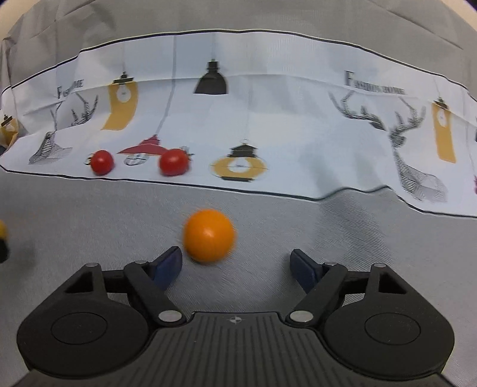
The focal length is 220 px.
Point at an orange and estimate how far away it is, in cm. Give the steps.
Pixel: (208, 235)
Edge pixels: (193, 213), (223, 259)
Size in pixels = sqrt((223 - 193)**2 + (259 - 213)**2) = 55 px
Real size ~ 3.8 cm
Distance = focal length * real size / size in pixels = 220 * 3.8 / 55 = 15.2 cm
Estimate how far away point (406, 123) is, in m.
0.28
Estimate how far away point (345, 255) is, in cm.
15.2
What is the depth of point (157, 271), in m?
0.10
